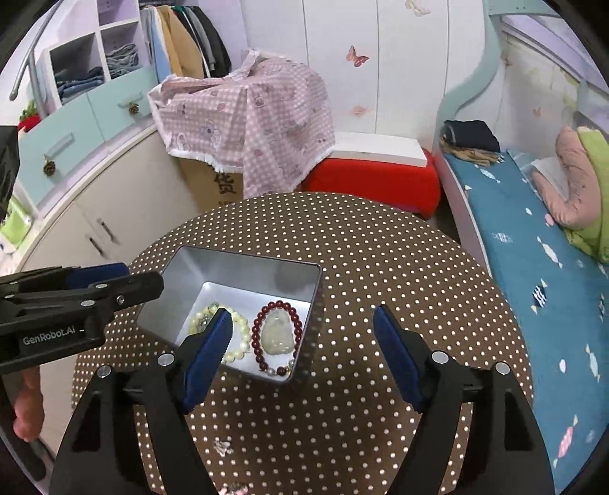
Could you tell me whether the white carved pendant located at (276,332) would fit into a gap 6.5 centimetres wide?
yes

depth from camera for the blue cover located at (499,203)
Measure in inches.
28.7 inches

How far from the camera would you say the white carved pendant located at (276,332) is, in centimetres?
21.4 centimetres

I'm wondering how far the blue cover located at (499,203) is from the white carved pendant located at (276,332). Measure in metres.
1.067 metres

